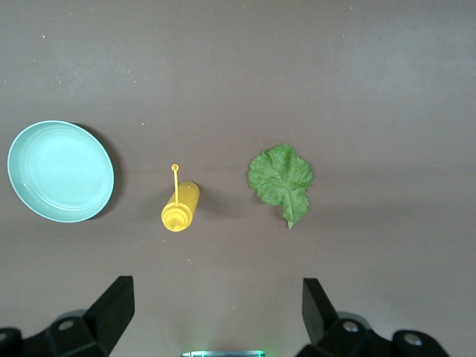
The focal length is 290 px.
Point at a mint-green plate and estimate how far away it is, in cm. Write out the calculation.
Position in the image: (60, 167)
Opposite edges: (21, 132), (99, 210)
Apparent size = sqrt((99 - 21)^2 + (210 - 132)^2) = 110 px
True size ≈ 19.9 cm
Distance from the camera = focal length * true size / apparent size = 290 * 19.9 / 110 = 52.5 cm
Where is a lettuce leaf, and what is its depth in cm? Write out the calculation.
Position in the image: (280, 176)
Opposite edges: (258, 155), (308, 205)
Apparent size = sqrt((308 - 258)^2 + (205 - 155)^2) = 71 px
True size ≈ 14.1 cm
Distance from the camera = focal length * true size / apparent size = 290 * 14.1 / 71 = 57.6 cm
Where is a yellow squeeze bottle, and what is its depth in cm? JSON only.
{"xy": [179, 210], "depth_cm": 43.3}
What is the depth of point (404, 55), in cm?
51.9
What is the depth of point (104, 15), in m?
0.500
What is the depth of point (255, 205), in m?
0.587
